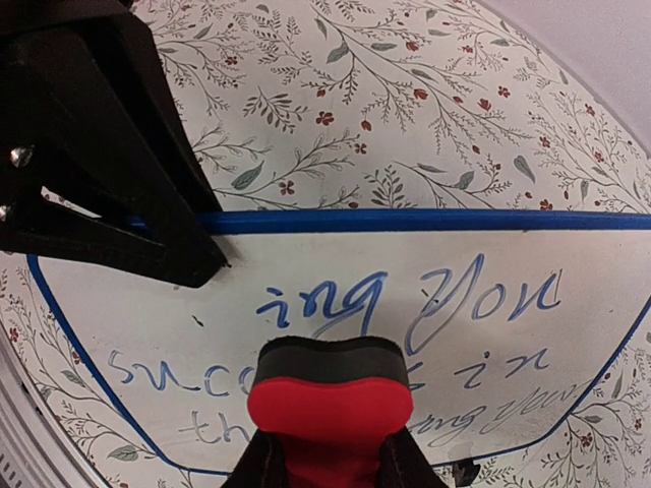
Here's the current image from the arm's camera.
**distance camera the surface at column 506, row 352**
~137 millimetres

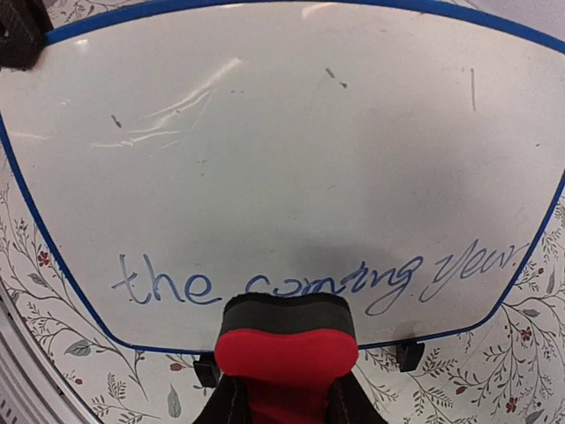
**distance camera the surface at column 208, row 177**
~119 millimetres

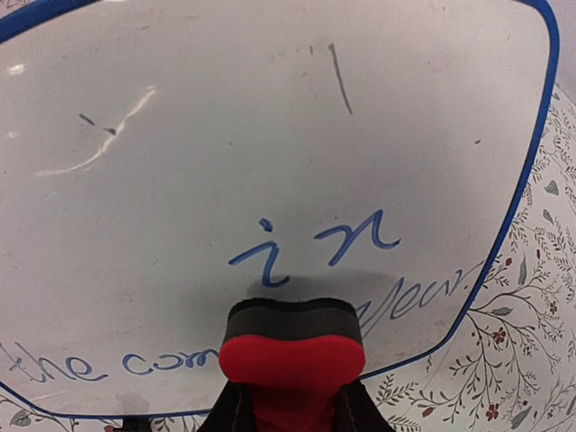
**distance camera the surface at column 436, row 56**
~66 millimetres

